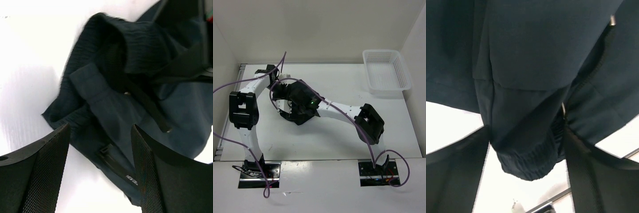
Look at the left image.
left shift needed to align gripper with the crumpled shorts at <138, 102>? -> no
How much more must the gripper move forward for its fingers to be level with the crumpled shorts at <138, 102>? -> 6.4 centimeters in the pointing direction.
